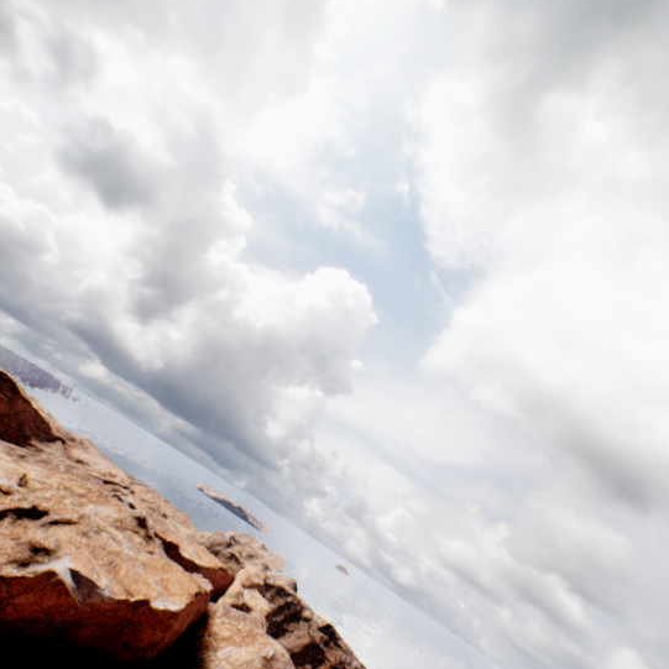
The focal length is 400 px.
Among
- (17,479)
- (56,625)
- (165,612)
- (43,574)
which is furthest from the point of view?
(17,479)

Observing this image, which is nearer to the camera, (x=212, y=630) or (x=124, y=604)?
(x=124, y=604)

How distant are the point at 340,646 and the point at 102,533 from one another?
194 feet

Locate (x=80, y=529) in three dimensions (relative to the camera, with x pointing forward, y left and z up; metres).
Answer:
(41.49, 27.63, -21.10)

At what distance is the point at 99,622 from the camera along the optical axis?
3576 cm

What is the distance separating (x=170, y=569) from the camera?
47634 mm

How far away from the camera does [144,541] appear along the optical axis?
56.3m

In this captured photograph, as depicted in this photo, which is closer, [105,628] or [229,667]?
[105,628]

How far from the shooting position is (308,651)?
256 ft

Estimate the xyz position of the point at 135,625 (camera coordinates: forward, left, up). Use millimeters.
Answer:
(38335, 19905, -28691)

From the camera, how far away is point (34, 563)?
3168 cm

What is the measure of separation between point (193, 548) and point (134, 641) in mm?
38576

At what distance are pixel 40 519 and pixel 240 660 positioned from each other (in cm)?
3248

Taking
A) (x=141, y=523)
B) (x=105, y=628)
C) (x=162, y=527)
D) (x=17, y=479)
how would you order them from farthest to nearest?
(x=162, y=527) > (x=141, y=523) > (x=17, y=479) > (x=105, y=628)

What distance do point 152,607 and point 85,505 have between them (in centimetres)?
2424

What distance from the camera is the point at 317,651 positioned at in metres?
78.0

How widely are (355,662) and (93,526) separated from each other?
64171 millimetres

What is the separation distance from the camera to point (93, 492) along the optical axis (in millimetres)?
60011

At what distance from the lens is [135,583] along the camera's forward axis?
41.3 metres

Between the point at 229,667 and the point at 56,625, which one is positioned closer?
the point at 56,625

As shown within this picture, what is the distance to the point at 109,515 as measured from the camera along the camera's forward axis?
56.7m

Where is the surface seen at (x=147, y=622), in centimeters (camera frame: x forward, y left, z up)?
(3889, 1893, -2881)

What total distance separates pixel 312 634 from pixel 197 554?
29.2 meters
